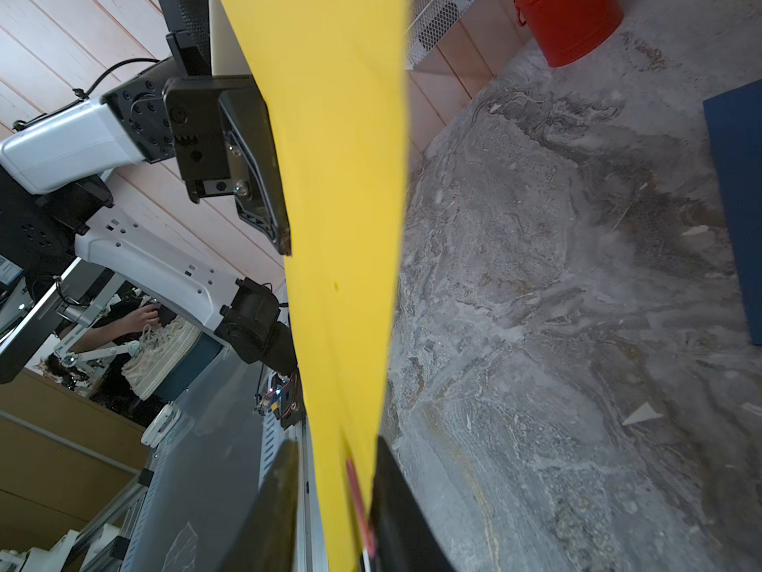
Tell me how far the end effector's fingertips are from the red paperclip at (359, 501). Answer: 1.5 cm.
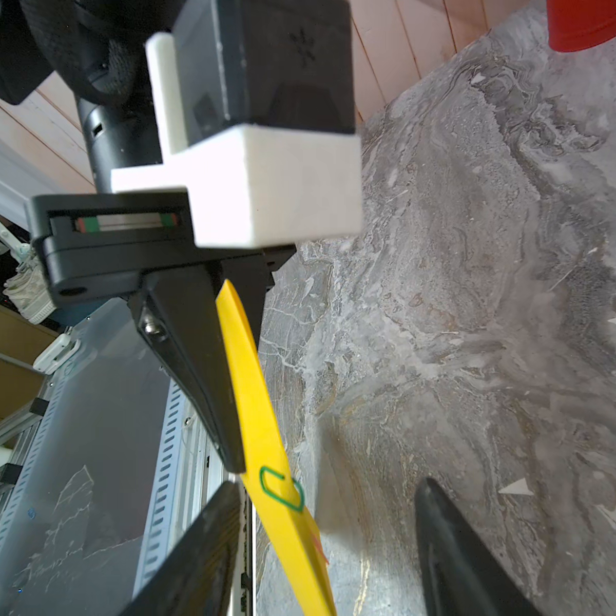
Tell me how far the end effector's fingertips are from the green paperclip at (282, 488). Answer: 2.6 cm.
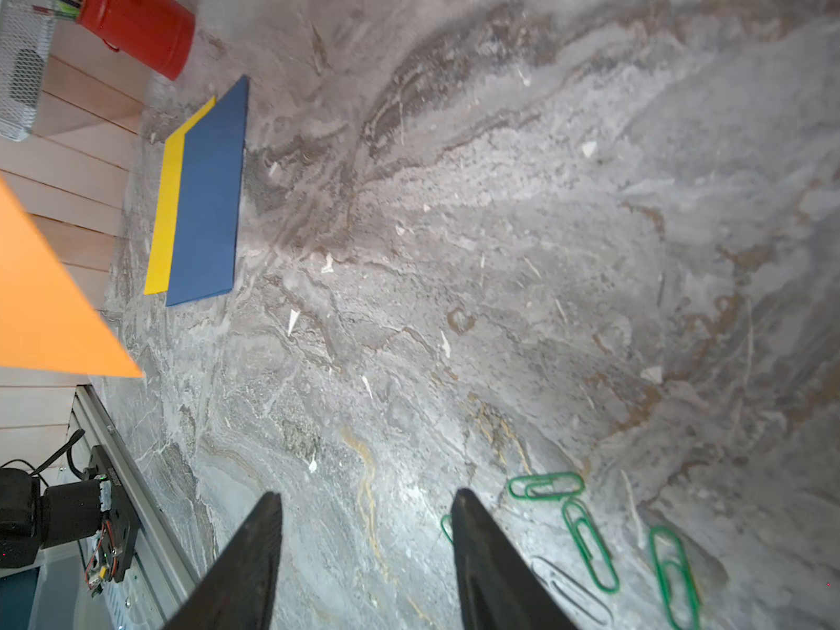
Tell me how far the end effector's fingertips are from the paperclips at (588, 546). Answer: 9.2 cm.
